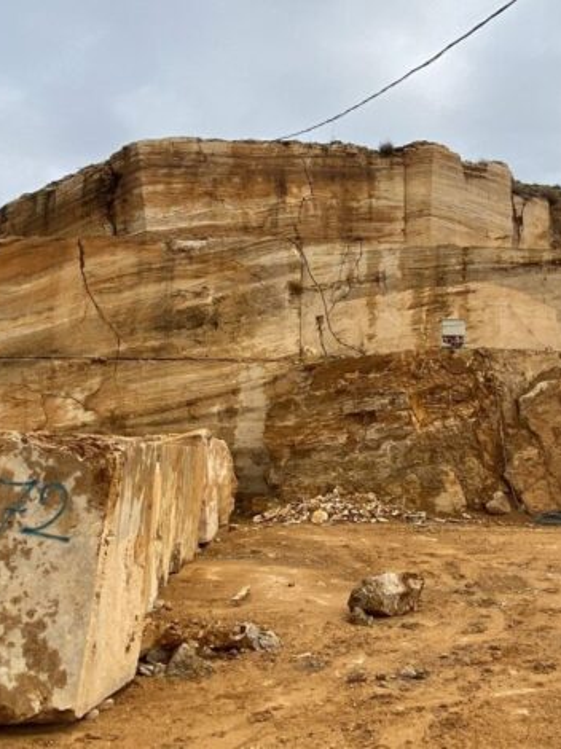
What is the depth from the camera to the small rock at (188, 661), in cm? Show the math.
Edge pixels: (165, 668), (211, 668)
True size across the line of sight ≈ 15.9 cm
Size in pixels = 211 − 165 = 46 px
Focal length ≈ 850 px
Depth = focal length × true size ÷ size in pixels = 850 × 15.9 ÷ 46 = 293.8 cm
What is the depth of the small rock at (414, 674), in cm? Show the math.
Edge pixels: (396, 673), (428, 673)
True size across the line of sight ≈ 11.1 cm
Size in pixels = 428 − 396 = 32 px
Depth = focal length × true size ÷ size in pixels = 850 × 11.1 ÷ 32 = 294.8 cm
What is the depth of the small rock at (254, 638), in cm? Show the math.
Edge pixels: (235, 631), (280, 642)
True size across the line of sight ≈ 17.6 cm
Size in pixels = √((280 − 235)² + (642 − 631)²) = 46 px
Depth = focal length × true size ÷ size in pixels = 850 × 17.6 ÷ 46 = 325.2 cm
